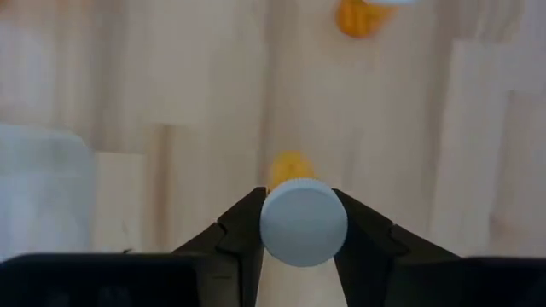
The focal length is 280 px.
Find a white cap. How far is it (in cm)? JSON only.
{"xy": [304, 223], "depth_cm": 7.9}
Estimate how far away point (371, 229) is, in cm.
7.1
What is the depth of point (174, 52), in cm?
21.5
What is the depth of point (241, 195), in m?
0.22
